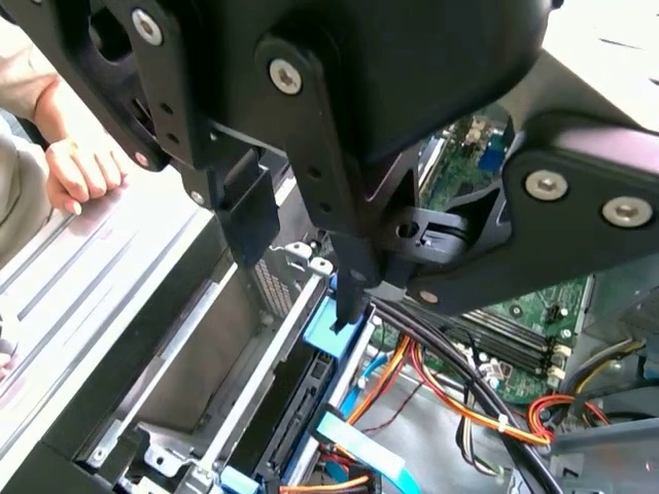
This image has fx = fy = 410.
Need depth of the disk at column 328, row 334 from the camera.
21 cm
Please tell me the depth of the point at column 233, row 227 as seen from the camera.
13 cm
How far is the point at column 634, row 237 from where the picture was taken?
6 cm
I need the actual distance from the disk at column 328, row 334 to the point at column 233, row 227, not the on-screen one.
10 cm
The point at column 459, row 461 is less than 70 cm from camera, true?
yes
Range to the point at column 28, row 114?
57 cm
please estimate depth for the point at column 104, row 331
38 cm
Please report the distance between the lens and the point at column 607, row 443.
23 cm
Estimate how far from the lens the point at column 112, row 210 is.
44 cm
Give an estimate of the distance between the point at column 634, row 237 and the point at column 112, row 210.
47 cm
